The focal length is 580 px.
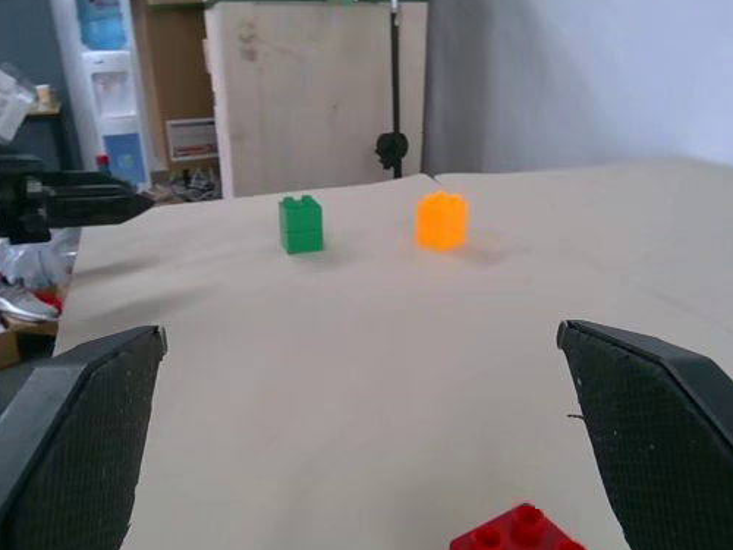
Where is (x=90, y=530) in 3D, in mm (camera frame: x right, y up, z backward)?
(-34, -31, -67)

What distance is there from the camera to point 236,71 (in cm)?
118.1

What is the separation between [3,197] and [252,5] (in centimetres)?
91.0

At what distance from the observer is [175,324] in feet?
1.238

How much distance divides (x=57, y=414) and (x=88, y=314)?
365 millimetres

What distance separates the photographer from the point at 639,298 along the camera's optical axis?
40.9cm

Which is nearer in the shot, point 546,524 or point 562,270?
point 546,524

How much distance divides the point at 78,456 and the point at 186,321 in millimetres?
328

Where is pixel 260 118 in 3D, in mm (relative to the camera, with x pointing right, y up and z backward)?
(-226, 332, -1232)

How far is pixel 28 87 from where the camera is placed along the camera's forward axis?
370 millimetres

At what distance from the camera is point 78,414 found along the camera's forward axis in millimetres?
66

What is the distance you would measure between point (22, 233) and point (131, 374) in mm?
366

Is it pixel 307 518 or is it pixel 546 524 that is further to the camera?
pixel 307 518

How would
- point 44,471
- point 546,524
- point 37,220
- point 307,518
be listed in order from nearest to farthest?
point 44,471 → point 546,524 → point 307,518 → point 37,220

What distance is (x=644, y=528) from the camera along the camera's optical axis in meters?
0.078

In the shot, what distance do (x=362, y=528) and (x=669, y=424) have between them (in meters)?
0.172

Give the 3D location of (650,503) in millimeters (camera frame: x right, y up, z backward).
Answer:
(38, -31, -77)

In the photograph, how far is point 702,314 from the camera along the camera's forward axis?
1.260 feet

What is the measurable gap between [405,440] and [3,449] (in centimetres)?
22.4

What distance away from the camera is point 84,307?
40.3 centimetres

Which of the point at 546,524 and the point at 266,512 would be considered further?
the point at 266,512

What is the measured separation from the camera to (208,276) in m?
0.454

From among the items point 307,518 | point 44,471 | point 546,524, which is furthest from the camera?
point 307,518
